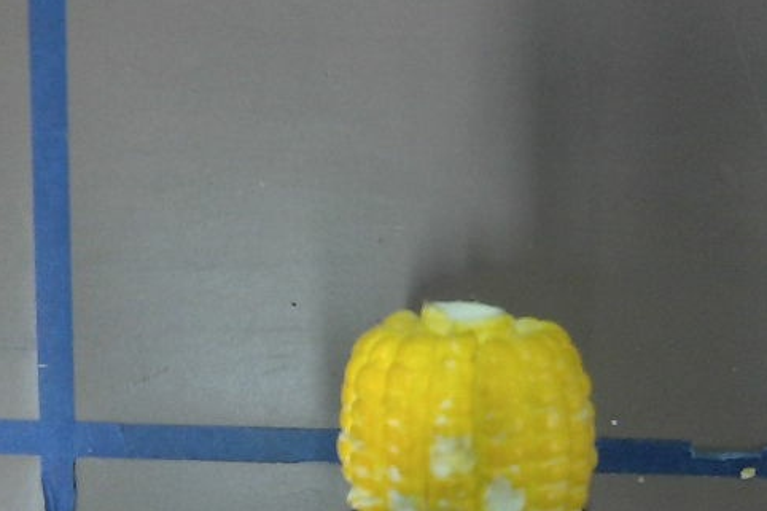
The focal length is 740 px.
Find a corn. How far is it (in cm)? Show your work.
Location: (465, 444)
Endpoints: (350, 485), (587, 485)
Apparent span = 587 − 350 = 237 px
Real span ≈ 4.3 cm
Distance from the camera = focal length × real span / apparent span = 740 × 4.3 / 237 = 13.4 cm
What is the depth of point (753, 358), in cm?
20.2
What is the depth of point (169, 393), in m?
0.20
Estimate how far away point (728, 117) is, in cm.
19.7
